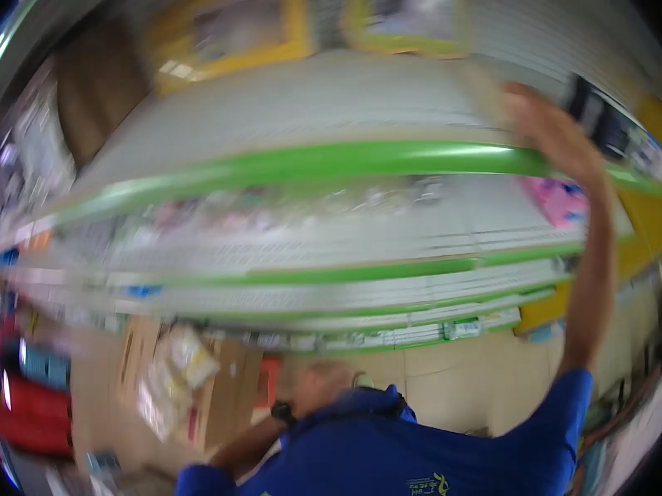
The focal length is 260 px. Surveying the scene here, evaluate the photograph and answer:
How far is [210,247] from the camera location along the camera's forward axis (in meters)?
0.503

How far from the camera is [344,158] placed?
0.432 meters

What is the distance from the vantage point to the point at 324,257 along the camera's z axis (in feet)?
1.600

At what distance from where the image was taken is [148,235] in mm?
526

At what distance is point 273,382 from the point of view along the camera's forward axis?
135.7 centimetres

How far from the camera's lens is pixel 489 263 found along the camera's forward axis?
45.8cm

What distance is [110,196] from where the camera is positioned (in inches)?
16.65

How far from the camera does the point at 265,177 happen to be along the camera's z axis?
44.6 cm

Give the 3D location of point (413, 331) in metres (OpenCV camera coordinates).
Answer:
(0.489, 0.490, 1.390)

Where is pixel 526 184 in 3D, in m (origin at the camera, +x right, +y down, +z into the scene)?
(0.487, -0.155, 0.481)

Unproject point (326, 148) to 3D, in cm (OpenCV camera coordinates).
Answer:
(-0.7, -17.3, 42.3)

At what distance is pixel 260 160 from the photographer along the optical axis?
43.2 cm
